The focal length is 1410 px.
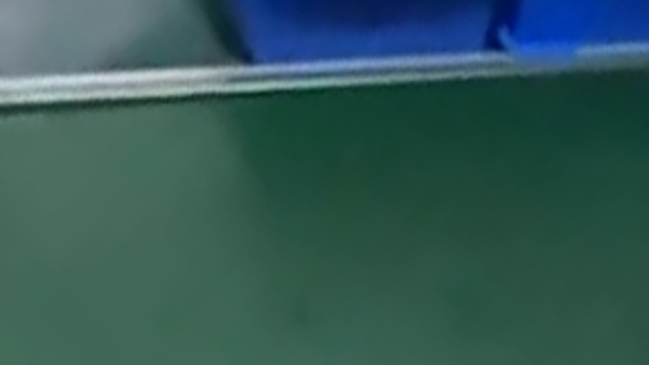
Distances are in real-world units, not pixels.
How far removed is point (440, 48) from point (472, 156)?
18.5 centimetres

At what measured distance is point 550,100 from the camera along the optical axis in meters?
1.262

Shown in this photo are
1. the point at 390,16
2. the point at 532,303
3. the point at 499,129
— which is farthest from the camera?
the point at 532,303

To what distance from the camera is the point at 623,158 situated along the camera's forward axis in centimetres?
134.7

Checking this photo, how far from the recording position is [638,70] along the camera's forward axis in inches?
47.85

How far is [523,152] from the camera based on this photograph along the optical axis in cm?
135.2

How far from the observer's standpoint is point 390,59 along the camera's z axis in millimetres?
1188

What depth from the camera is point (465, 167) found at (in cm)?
136.0

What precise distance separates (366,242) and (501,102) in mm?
257

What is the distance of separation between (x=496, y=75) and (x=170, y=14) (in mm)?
289

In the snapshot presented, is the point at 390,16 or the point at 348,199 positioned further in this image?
the point at 348,199

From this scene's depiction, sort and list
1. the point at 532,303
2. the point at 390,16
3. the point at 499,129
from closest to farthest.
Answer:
the point at 390,16
the point at 499,129
the point at 532,303

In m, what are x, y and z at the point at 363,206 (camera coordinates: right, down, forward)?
(0.039, 0.024, 1.418)

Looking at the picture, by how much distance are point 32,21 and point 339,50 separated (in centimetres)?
30.6

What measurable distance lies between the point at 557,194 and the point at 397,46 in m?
0.307

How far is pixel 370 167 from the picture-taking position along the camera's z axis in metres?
1.387

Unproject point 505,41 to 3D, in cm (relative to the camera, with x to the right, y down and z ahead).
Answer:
(15.0, -11.7, 117.8)

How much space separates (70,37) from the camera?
1.229 meters

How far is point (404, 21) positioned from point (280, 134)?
9.42 inches

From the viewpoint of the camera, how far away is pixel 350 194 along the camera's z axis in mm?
1404

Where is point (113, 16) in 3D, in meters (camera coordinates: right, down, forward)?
(-0.184, -0.145, 1.227)

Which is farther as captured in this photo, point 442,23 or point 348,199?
point 348,199
